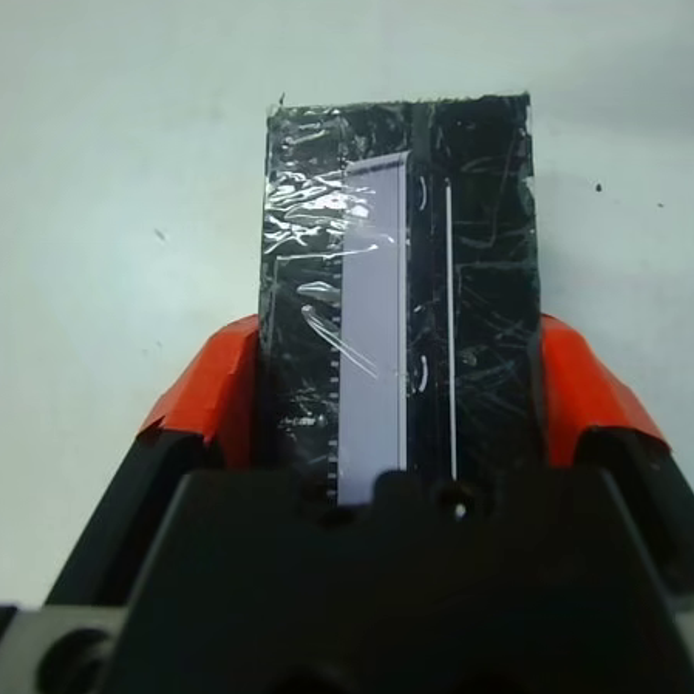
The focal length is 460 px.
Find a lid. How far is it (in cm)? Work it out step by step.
Pixel: (399, 297)
Edges: (260, 301), (538, 298)
Size in the image = √((538 - 260)² + (301 - 298)²) = 278 px
Physical size ≈ 6.2 cm
Depth = focal length × physical size / size in the image = 460 × 6.2 / 278 = 10.3 cm
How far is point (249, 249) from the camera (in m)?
0.141
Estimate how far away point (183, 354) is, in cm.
13.1
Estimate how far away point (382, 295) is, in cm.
10.3
